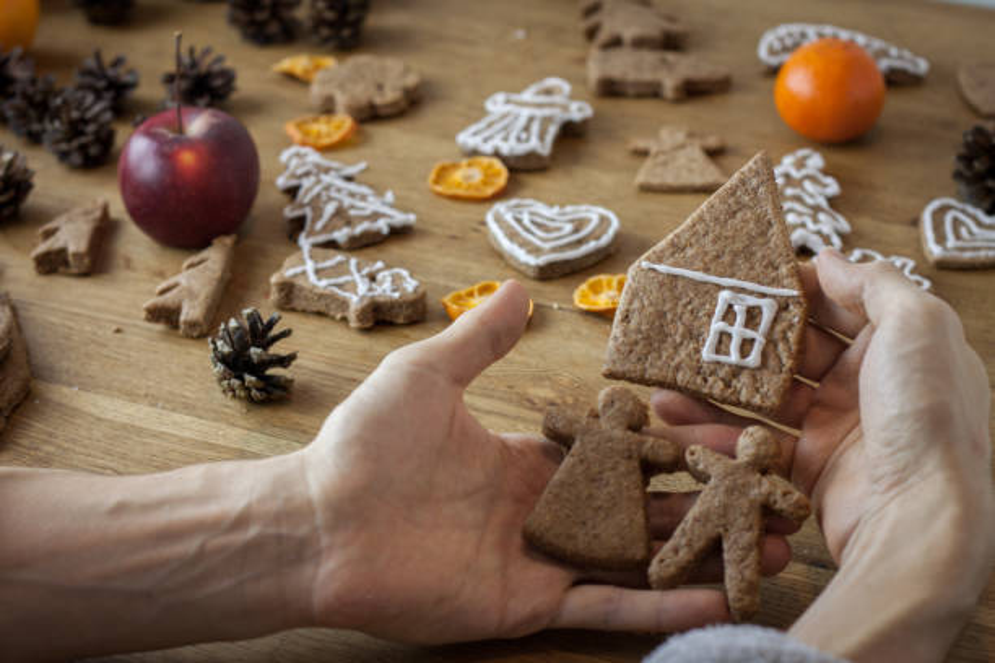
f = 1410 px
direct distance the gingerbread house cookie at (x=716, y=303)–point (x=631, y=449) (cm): 8
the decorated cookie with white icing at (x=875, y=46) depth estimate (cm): 87
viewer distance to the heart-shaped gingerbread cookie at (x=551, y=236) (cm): 71
